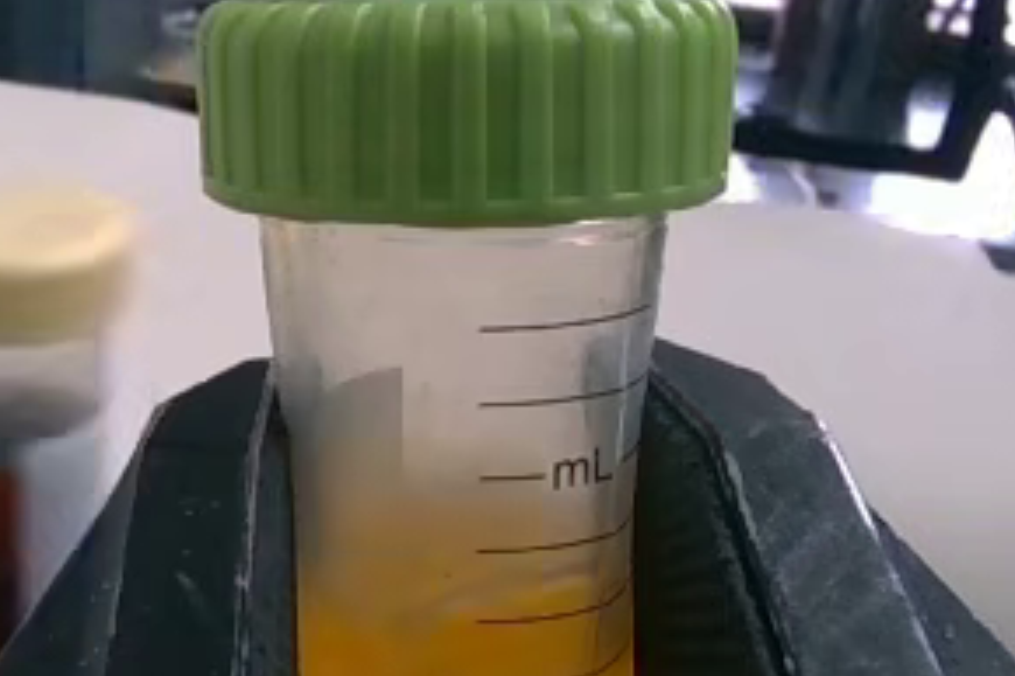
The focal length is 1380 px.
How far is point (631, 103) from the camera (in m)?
0.075
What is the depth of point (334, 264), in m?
0.080
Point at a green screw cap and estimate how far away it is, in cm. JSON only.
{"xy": [463, 99], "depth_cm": 7.2}
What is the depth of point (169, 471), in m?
0.081
